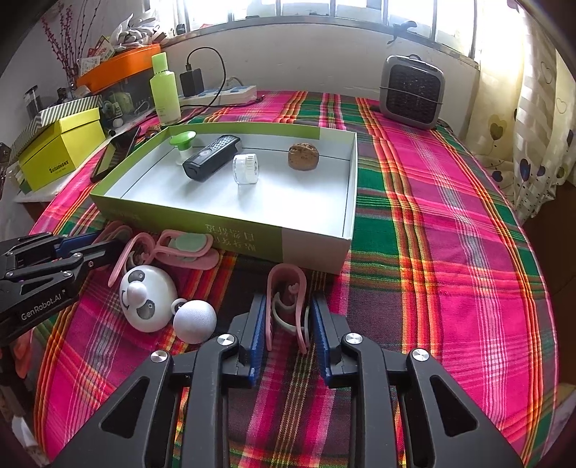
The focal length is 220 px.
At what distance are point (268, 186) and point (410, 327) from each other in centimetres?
16.2

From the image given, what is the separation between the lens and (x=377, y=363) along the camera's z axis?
0.064m

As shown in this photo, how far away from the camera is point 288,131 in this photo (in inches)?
8.50

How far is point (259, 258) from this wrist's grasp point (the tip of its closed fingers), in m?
0.037

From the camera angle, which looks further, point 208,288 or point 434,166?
point 434,166

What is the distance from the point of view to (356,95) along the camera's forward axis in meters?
0.491

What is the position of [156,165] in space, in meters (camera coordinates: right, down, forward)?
(-0.168, -0.099, 0.239)

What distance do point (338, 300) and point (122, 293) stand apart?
5.35 inches

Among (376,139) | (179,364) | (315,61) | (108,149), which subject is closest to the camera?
(179,364)

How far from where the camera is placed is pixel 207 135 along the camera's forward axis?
23.9 centimetres

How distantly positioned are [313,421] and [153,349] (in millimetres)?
101

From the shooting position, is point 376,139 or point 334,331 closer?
point 334,331

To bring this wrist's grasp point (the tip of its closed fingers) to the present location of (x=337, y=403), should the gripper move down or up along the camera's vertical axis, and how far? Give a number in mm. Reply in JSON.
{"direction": "down", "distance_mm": 47}

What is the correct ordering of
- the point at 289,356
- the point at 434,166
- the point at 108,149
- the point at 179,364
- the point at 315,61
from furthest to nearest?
the point at 315,61
the point at 108,149
the point at 434,166
the point at 289,356
the point at 179,364

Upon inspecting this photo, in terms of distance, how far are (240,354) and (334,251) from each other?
74 millimetres

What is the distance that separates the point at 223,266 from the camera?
14.6cm

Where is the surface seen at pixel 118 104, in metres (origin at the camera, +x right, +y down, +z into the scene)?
(-0.471, -0.386, 0.397)

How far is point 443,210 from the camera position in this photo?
0.176 metres

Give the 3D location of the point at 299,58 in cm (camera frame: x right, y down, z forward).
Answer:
(3.5, -48.9, 44.1)

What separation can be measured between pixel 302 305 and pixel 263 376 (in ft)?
0.147

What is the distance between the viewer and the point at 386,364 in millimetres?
67

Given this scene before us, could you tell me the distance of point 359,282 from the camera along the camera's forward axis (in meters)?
0.136

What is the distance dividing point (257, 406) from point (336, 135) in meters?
0.236

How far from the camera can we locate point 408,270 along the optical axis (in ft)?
0.456

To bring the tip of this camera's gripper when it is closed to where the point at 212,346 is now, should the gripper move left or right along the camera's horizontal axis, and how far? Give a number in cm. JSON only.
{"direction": "left", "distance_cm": 2.9}

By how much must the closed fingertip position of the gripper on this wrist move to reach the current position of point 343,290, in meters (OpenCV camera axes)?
(0.035, -0.006, 0.004)

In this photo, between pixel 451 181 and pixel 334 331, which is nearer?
pixel 334 331
